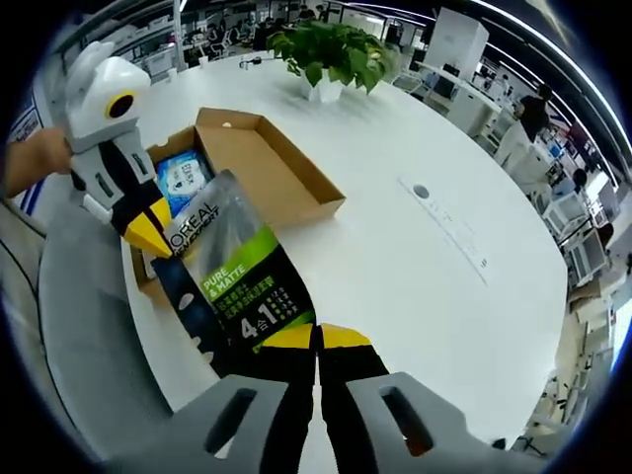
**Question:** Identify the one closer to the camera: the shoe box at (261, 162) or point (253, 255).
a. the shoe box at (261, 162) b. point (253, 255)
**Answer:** b

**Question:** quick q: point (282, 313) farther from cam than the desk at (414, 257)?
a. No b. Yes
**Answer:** a

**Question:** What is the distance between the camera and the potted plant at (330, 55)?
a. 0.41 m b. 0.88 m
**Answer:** a

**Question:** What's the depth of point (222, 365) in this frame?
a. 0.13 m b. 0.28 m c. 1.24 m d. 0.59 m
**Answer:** a

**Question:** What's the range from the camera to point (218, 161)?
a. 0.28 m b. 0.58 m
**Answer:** a

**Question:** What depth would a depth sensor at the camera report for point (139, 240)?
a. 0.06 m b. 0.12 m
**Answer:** b

